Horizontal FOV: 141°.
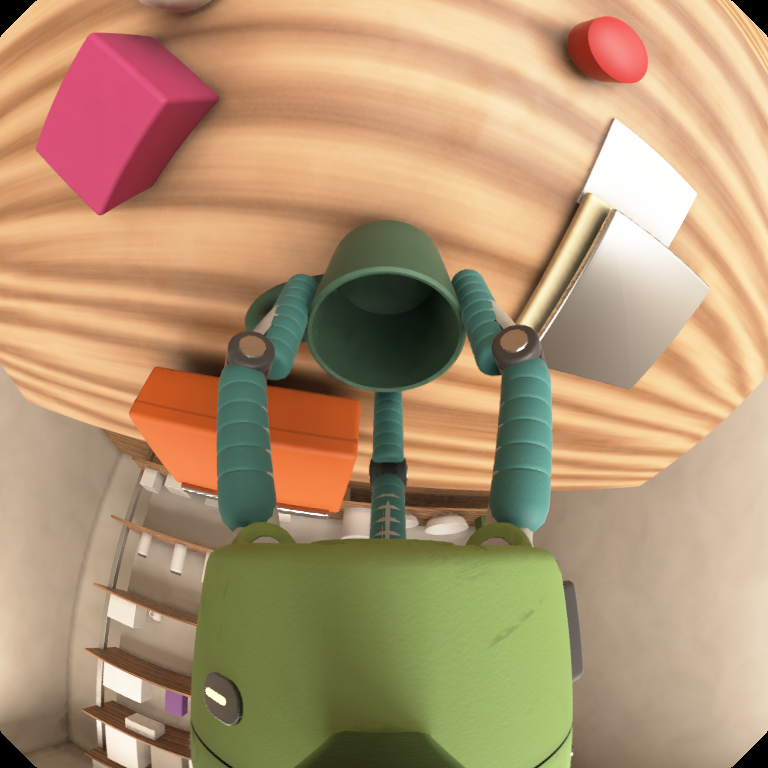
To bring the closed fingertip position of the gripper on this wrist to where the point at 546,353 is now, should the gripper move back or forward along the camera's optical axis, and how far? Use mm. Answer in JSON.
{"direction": "forward", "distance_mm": 63}

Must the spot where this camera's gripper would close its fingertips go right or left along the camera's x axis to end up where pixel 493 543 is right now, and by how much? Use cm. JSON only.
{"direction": "right", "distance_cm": 2.0}

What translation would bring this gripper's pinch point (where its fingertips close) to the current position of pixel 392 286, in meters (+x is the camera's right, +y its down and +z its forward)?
(0.004, -0.029, 0.026)

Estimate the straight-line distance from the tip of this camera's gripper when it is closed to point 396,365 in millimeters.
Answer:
20

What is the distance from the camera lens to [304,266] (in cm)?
17.5

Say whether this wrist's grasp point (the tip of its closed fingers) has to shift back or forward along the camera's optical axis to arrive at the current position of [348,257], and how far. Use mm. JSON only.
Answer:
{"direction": "back", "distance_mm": 23}

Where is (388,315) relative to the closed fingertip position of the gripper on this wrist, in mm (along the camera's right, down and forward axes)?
(2, -17, 39)

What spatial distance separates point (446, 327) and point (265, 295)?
8.5cm

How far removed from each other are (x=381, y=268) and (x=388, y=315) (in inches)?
2.97

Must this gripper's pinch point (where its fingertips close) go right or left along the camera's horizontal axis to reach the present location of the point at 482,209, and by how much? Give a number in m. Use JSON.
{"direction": "right", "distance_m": 0.053}

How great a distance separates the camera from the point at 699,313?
17.6cm

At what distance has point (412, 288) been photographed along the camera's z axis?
15.5cm

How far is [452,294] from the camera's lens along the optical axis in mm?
100

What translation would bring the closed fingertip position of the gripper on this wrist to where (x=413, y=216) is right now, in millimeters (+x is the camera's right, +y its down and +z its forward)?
(15, -70, 23)

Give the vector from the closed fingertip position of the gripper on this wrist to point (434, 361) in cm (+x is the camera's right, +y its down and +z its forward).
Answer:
(2.1, 1.1, 0.3)

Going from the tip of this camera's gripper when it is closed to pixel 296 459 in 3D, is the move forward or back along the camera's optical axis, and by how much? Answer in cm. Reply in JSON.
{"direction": "forward", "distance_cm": 6.9}

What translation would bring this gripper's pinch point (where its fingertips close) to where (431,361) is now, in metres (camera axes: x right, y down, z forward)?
(0.020, 0.011, 0.005)

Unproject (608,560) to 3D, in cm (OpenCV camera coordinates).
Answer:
(166.7, 131.0, 163.1)

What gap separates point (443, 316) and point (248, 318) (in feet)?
0.283

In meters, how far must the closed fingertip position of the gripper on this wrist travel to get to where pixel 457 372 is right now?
0.128
